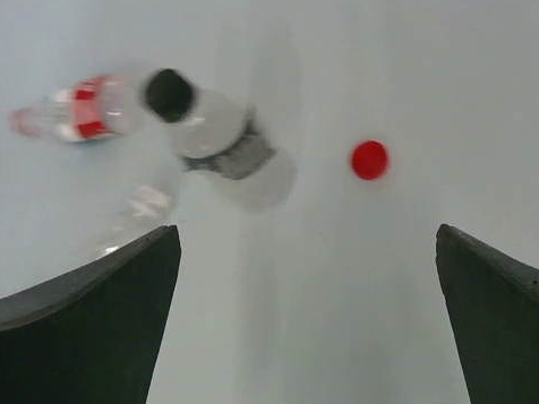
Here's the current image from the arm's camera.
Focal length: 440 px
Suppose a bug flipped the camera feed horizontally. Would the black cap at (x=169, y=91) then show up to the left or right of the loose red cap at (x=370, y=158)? right
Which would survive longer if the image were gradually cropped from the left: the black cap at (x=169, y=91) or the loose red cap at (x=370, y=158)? the loose red cap
